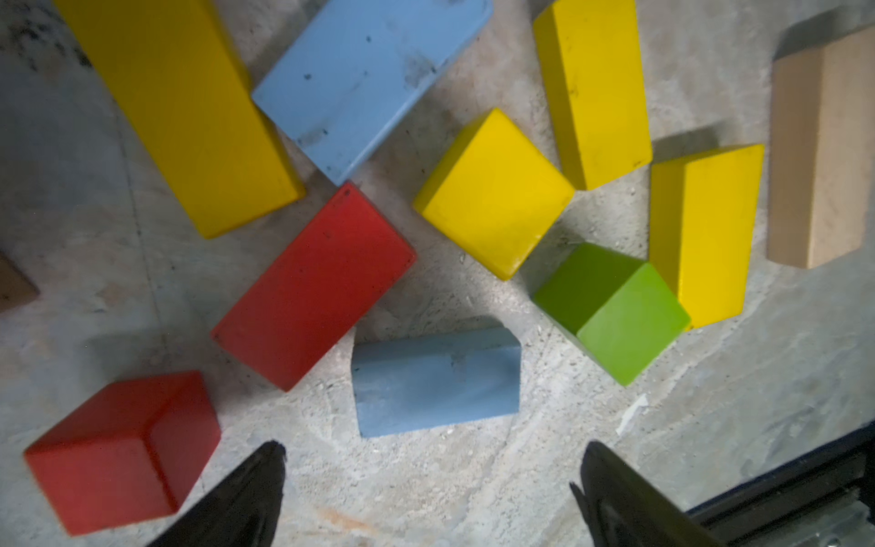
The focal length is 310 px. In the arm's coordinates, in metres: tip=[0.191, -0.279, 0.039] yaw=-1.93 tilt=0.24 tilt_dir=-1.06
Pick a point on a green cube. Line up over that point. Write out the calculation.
Green cube: at (615, 312)
Where the gripper would land: (424, 411)
Gap right in the image ≈ 0.058 m
Gap up in the image ≈ 0.039 m
Image right, in the arm's axes = (cos(yaw), sin(yaw)) = (cos(-1.93), sin(-1.93)) = (-0.352, -0.936)
Image up, in the arm's axes = (-sin(yaw), cos(yaw)) = (0.936, -0.352)
Move = gap right × image right + gap up × image up = 0.058 × (-0.352, -0.936) + 0.039 × (0.936, -0.352) = (0.016, -0.068) m
New position = tip + move = (0.191, -0.279) + (0.016, -0.068) = (0.207, -0.347) m
Distance to move = √(0.016² + (-0.068)²) = 0.070 m
Already lined up (within 0.02 m)? 0.070 ≥ 0.02, so no
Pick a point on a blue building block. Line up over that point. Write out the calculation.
Blue building block: at (434, 381)
Where the gripper would land: (424, 411)
Gap right in the image ≈ 0.003 m
Gap up in the image ≈ 0.011 m
Image right, in the arm's axes = (cos(yaw), sin(yaw)) = (cos(-1.93), sin(-1.93)) = (-0.352, -0.936)
Image up, in the arm's axes = (-sin(yaw), cos(yaw)) = (0.936, -0.352)
Move = gap right × image right + gap up × image up = 0.003 × (-0.352, -0.936) + 0.011 × (0.936, -0.352) = (0.009, -0.007) m
New position = tip + move = (0.191, -0.279) + (0.009, -0.007) = (0.200, -0.286) m
Distance to move = √(0.009² + (-0.007)²) = 0.011 m
Already lined up (within 0.02 m)? 0.011 < 0.02, so yes
